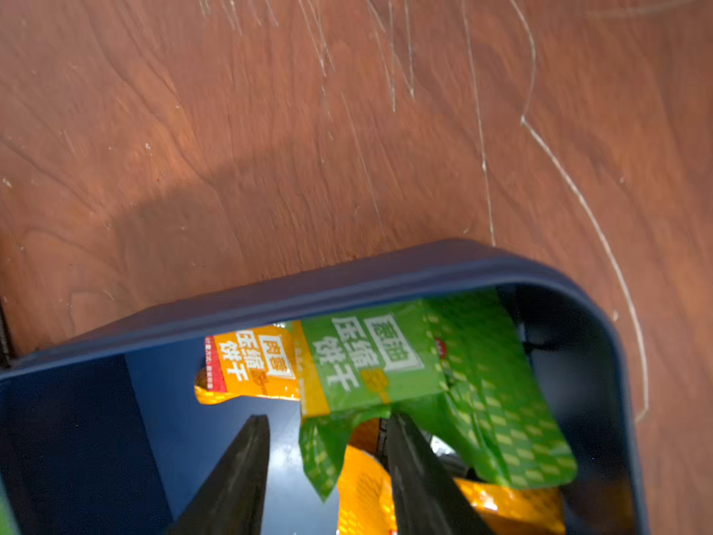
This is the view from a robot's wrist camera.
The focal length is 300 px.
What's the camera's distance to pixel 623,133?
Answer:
11.2 cm
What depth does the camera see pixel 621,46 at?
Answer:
10.8 cm
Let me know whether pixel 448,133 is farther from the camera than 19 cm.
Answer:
no
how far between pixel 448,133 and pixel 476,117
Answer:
1.1 cm
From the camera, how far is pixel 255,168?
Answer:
12.7 cm
